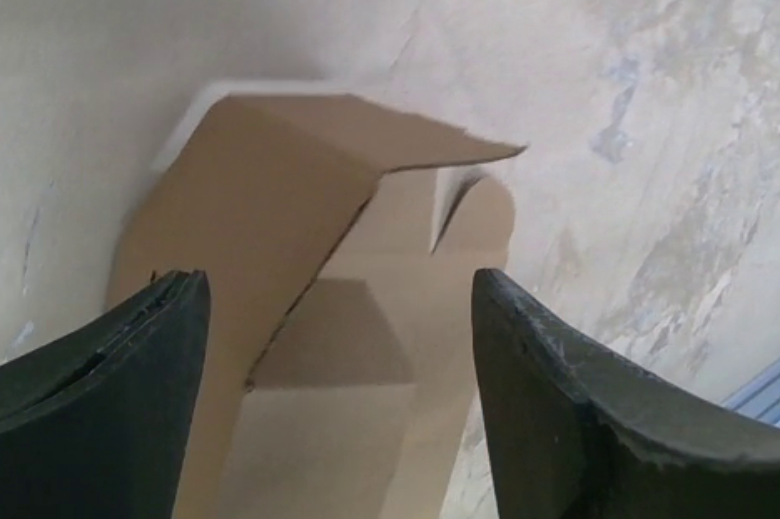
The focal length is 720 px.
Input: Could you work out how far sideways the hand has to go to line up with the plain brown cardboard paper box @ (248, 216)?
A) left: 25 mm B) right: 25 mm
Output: A)
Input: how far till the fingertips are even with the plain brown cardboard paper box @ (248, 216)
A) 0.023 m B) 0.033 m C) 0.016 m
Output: B)
